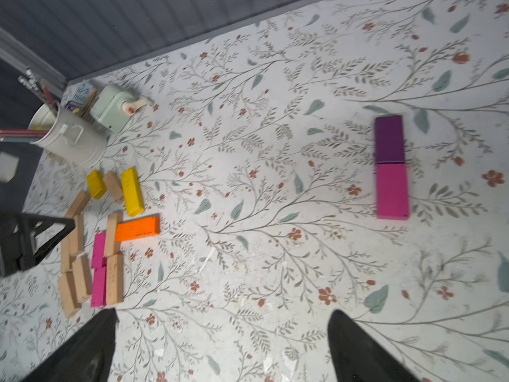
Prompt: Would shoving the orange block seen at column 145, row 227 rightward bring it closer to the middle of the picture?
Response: yes

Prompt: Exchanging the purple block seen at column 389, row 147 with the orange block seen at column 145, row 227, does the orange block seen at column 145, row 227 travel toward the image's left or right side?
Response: right

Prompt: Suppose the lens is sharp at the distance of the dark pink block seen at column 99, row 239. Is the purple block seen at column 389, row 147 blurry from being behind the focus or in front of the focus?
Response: in front of the focus

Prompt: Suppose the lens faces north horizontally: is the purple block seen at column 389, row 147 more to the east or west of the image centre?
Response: east

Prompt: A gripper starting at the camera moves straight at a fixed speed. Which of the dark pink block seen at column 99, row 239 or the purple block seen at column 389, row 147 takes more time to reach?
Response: the dark pink block

